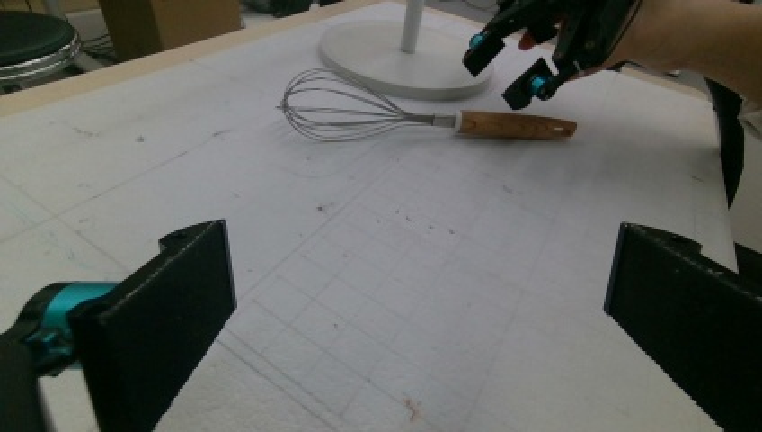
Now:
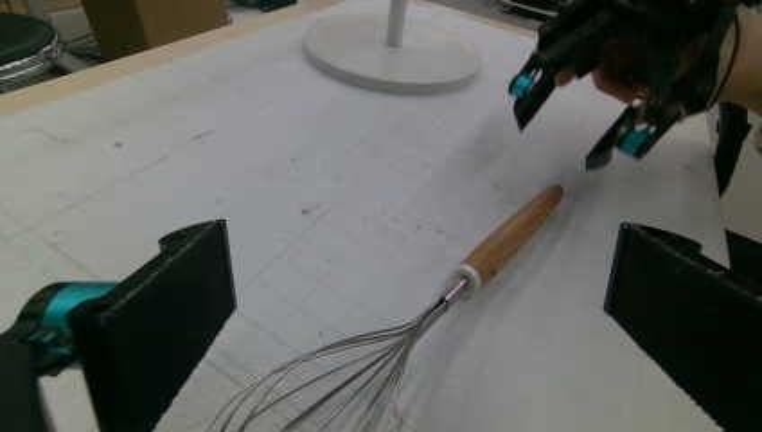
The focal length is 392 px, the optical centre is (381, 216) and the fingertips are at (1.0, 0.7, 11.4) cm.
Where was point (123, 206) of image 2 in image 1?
[145, 197]
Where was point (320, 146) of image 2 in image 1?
[336, 146]
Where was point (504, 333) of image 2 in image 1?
[514, 331]
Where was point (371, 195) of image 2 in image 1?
[385, 194]
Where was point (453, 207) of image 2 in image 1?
[465, 209]
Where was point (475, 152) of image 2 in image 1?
[487, 156]
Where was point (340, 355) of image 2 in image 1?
[355, 348]
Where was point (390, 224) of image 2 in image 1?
[404, 223]
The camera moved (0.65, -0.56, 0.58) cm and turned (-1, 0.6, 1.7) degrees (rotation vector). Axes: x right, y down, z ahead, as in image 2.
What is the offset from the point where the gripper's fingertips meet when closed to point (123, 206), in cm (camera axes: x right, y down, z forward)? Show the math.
Same point in image 1: (145, 197)
Lens distortion: small
Corrected for the turn = (145, 197) rotated by (1, -0.6, -1.7) degrees = (139, 197)
Shift in x = 139 − 123 = 16 px
Pixels from centre = 139 − 381 = -242 px
Depth = (focal length × move right − pixels from centre × move ahead) / shift = (392 × 0.65 − (-242) × 0.58) / 16 = (254.8 − (-140.36)) / 16 = 395.16 / 16 = 24.7 cm
Right of the camera ≈ -16.5 cm
Down from the camera ≈ -0.6 cm
From the fingertips = (right, down, depth) − fingertips = (-16.5, -0.6, 24.7) − (1.0, 0.7, 11.4) = (-17.5, -1.3, 13.3) cm
Between the fingers? no
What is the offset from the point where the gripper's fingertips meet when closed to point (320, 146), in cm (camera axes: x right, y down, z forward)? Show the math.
Same point in image 1: (336, 146)
Lens distortion: small, but there's too little parallax to triangulate reliably
Estimated depth ≈ 31.2 cm
Right of the camera = (x − centre x) × depth / focal length = (320 − 381) × 31.2 / 392 = -4.9 cm
Down from the camera = (y − centre y) × depth / focal length = (146 − 216) × 31.2 / 392 = -5.6 cm
From the fingertips = (right, down, depth) − fingertips = (-4.9, -5.6, 31.2) − (1.0, 0.7, 11.4) = (-5.9, -6.3, 19.8) cm
Between the fingers? no
